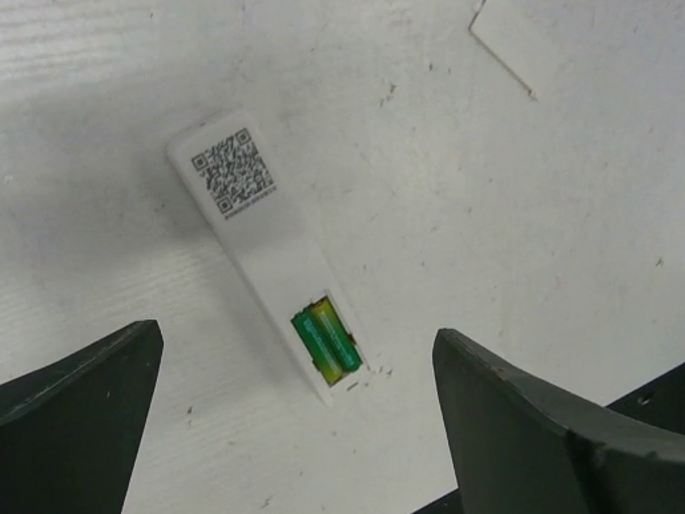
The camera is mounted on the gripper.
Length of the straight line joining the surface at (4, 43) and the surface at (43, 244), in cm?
About 7.3 cm.

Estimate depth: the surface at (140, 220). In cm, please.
21.4 cm, roughly.

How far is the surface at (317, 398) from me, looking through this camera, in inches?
Roughly 11.1 in from the viewpoint.

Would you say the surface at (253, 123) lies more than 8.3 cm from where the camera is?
yes

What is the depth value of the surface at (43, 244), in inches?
Somewhere near 7.8 in.

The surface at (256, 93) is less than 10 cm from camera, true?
no

